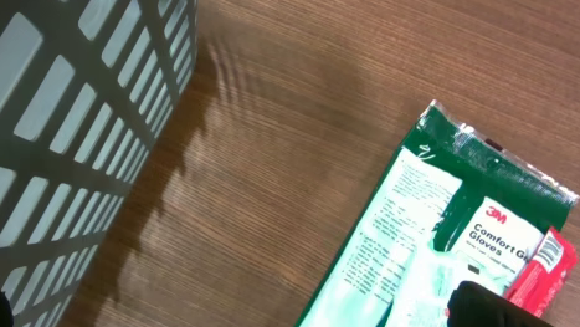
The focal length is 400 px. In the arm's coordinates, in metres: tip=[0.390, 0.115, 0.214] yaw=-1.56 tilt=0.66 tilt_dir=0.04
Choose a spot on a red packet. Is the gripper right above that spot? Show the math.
Red packet: pixel (543, 270)
Spot straight below the gripper: (245, 265)
Error right in the picture ~ 0.219 m
Error up in the picture ~ -0.001 m
Picture right, in the arm's axes = (cos(yaw), sin(yaw)) = (cos(-1.56), sin(-1.56)) = (0.011, -1.000)
Picture up, in the arm's axes = (-sin(yaw), cos(yaw)) = (1.000, 0.011)
Move = error right * picture right + error up * picture up = 0.219 * (0.011, -1.000) + (-0.001) * (1.000, 0.011) = (0.001, -0.219) m
New position = tip + move = (0.390, 0.115) + (0.001, -0.219) = (0.391, -0.104) m
Distance to move = sqrt(0.001**2 + (-0.219)**2) = 0.219 m
Lined up (within 0.02 m)? 0.219 >= 0.02, so no
